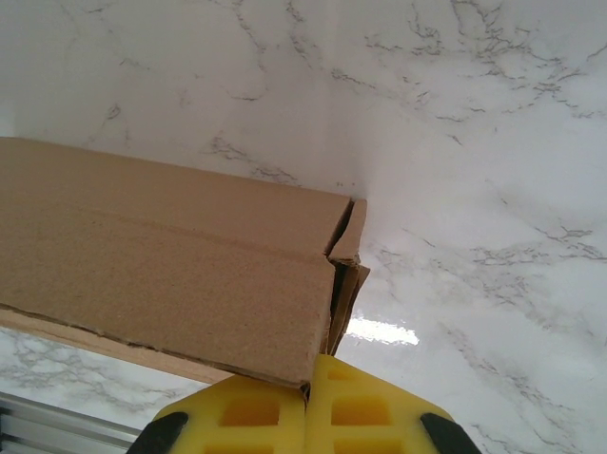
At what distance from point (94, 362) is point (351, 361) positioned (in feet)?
0.743

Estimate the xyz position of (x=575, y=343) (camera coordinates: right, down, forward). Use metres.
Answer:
(0.184, 0.079, 0.251)

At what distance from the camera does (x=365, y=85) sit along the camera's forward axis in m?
0.245

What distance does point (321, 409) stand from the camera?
0.067 meters

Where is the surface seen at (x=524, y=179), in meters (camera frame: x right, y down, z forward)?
(0.141, -0.030, 0.238)

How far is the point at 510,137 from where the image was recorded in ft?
0.770

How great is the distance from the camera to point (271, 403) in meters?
0.071

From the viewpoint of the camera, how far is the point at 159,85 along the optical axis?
10.65 inches

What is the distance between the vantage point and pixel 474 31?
0.228 m

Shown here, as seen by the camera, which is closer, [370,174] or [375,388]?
[375,388]

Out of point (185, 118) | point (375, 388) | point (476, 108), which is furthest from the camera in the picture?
point (185, 118)

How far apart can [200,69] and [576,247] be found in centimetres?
27.9

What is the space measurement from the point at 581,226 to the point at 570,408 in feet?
0.428

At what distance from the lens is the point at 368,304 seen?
0.272 meters

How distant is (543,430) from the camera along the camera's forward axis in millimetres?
265

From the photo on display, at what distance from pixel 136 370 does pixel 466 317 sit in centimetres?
27.2

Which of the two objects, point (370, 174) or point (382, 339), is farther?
point (382, 339)

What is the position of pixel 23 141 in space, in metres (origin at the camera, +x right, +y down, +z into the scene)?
(-0.217, -0.066, 0.288)

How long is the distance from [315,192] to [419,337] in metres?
0.129

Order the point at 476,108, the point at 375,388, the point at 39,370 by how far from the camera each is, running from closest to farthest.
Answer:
the point at 375,388 < the point at 476,108 < the point at 39,370

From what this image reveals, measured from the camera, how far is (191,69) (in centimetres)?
26.4

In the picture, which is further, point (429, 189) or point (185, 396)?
point (185, 396)

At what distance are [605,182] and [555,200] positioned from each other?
29 millimetres
